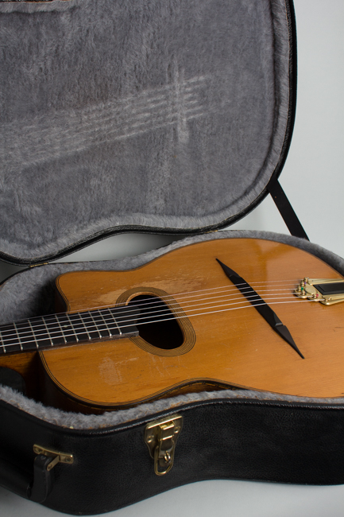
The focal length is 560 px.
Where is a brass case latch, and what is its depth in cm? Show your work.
Location: (163, 441)
Edge pixels: (158, 475), (168, 417)
Size in pixels = √((168 - 158)² + (475 - 417)²) = 59 px
Actual size ≈ 5.9 cm
Depth = focal length × actual size / size in pixels = 560 × 5.9 / 59 = 56.0 cm
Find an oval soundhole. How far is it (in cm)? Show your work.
Location: (157, 323)
Edge pixels: (139, 295), (174, 347)
Size in pixels = √((174 - 139)² + (347 - 295)²) = 63 px
Actual size ≈ 7.8 cm
Depth = focal length × actual size / size in pixels = 560 × 7.8 / 63 = 69.3 cm
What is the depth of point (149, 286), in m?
0.726
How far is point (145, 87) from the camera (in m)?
0.750
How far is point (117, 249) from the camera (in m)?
0.902
